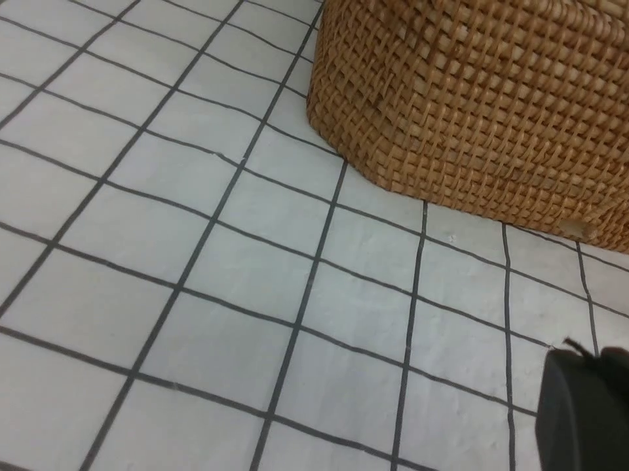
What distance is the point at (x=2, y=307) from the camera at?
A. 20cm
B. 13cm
A
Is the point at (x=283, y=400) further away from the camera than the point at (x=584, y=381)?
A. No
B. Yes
B
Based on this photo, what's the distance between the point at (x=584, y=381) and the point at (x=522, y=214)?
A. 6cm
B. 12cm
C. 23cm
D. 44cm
C
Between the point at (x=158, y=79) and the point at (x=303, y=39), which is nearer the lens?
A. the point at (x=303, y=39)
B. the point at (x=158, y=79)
B
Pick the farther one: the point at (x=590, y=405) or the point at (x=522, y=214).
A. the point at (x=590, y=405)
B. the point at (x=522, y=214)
B
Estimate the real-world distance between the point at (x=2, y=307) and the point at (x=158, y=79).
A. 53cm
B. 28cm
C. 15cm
C
